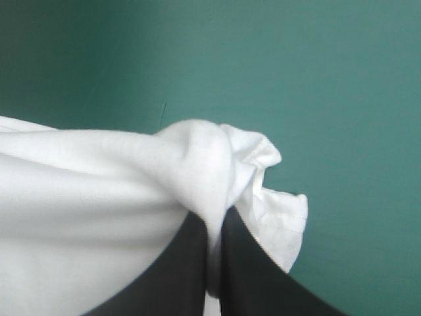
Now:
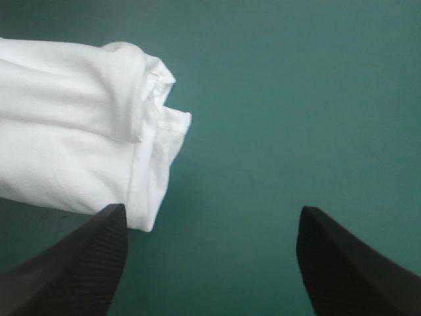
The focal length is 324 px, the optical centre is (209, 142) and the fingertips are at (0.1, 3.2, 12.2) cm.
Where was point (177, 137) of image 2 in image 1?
[294, 239]
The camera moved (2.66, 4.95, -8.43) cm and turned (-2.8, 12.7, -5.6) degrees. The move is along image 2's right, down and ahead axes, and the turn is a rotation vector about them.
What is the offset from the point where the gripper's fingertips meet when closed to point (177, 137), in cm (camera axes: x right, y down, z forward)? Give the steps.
In image 1: (294, 239)
Lens distortion: small
With the camera's turn undone = (294, 239) rotated by (2.8, -12.7, 5.6) degrees = (211, 223)
Shift in y = 223 − 137 = 86 px
Pixels from centre = 223 − 142 = 81 px
Depth = (focal length × move down − pixels from centre × move ahead) / shift = (324 × 4.95 − 81 × (-8.43)) / 86 = (1603.8 − (-682.83)) / 86 = 2286.63 / 86 = 26.6 cm
Right of the camera = (x − centre x) × depth / focal length = (177 − 209) × 26.6 / 324 = -2.6 cm
Down from the camera = (y − centre y) × depth / focal length = (137 − 142) × 26.6 / 324 = -0.4 cm
From the fingertips = (right, down, depth) − fingertips = (-2.6, -0.4, 26.6) − (0.1, 3.2, 12.2) = (-2.7, -3.6, 14.4) cm
Between the fingers? no
